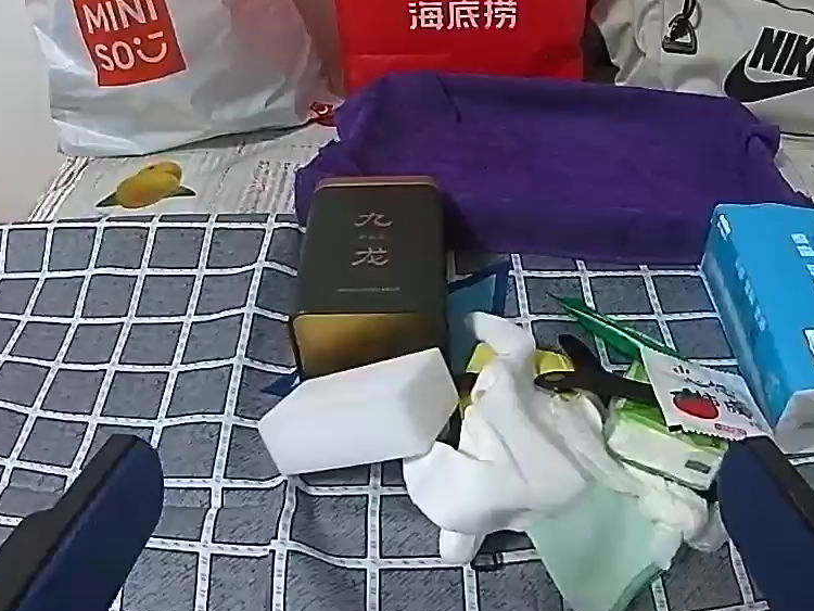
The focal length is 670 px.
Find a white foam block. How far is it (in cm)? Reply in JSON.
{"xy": [357, 408], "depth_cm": 27.9}
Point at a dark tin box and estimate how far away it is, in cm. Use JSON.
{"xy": [372, 274], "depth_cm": 33.9}
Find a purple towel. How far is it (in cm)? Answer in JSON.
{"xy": [552, 164], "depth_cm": 52.8}
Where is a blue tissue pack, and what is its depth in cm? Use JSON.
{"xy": [804, 326], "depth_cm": 31.0}
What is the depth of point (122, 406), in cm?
34.3
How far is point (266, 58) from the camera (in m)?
0.535
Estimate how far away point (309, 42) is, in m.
0.586
